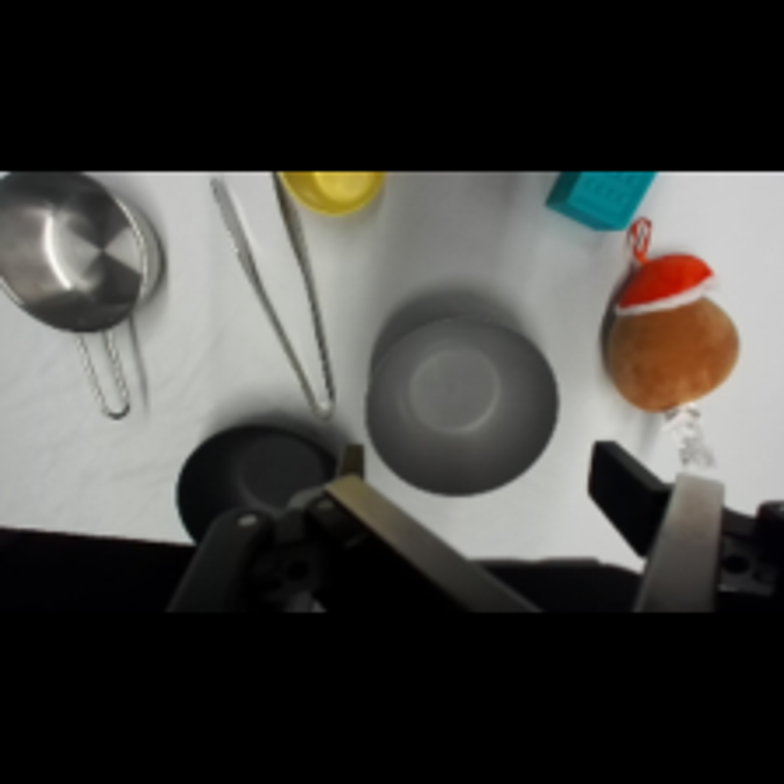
Find the blue cube at (596, 201) in the image. Is the grey bowl at (460, 407) to the right or left of it?
A: left
B: right

A

To land on the yellow cup, should the grey bowl at (460, 407) move up or down on screen?
A: up
B: down

A

I need the grey bowl at (460, 407) at the yellow cup. Do I move it left or right in the picture?
A: right
B: left

B

Image question: is the blue cube at (596, 201) up or down from the grey bowl at (460, 407)?
A: down
B: up

B

I'm curious, is the grey bowl at (460, 407) wider than 310 mm?
A: No
B: Yes

A

